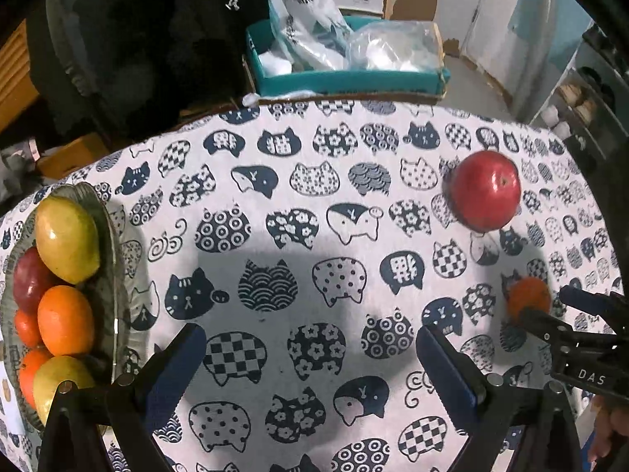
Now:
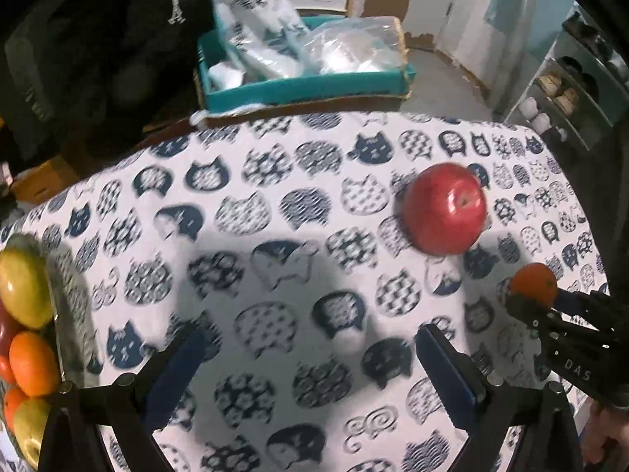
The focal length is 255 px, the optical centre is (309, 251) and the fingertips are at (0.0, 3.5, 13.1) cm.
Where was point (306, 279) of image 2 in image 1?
[374, 238]
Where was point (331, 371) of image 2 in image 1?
[396, 324]
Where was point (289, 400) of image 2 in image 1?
[359, 350]
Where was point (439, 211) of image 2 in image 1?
[483, 187]
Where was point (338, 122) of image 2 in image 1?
[394, 110]
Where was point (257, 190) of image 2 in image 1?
[327, 160]
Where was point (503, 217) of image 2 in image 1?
[530, 206]
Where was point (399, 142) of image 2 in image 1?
[445, 133]
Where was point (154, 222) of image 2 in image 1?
[229, 177]
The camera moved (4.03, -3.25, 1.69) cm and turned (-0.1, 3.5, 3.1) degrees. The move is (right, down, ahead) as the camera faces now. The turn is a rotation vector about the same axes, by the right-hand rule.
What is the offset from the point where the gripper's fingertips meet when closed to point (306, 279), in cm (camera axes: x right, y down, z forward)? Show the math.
Same point in image 1: (374, 238)
Lens distortion: small
Corrected for the turn = (374, 238) rotated by (0.1, -3.5, -3.1) degrees = (357, 235)
Parallax in x = 357 − 306 = 51 px
Pixels from centre = 357 − 309 = 48 px
Depth = (focal length × move right − pixels from centre × move ahead) ÷ parallax = (255 × 4.03 − 48 × 1.69) ÷ 51 = (1027.65 − 81.12) ÷ 51 = 946.53 ÷ 51 = 18.6 cm
Right of the camera = (x − centre x) × depth ÷ focal length = (306 − 309) × 18.6 ÷ 255 = -0.2 cm
Down from the camera = (y − centre y) × depth ÷ focal length = (279 − 251) × 18.6 ÷ 255 = 2.0 cm
Offset = (right, down, depth) − fingertips = (-0.2, 2.0, 18.6) − (0.0, 3.5, 13.1) = (-0.2, -1.5, 5.5) cm
Would closing now pinch that exact spot? no
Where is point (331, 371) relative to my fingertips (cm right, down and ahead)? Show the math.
Same point in image 1: (396, 324)
Lens distortion: too large to triangulate
Depth by eye ≈ 16.0 cm
Right of the camera ≈ 1.5 cm
Down from the camera ≈ 8.2 cm
Offset = (right, down, depth) − fingertips = (1.5, 8.2, 16.0) − (0.0, 3.5, 13.1) = (1.5, 4.7, 2.9) cm
Would closing now pinch that exact spot? no
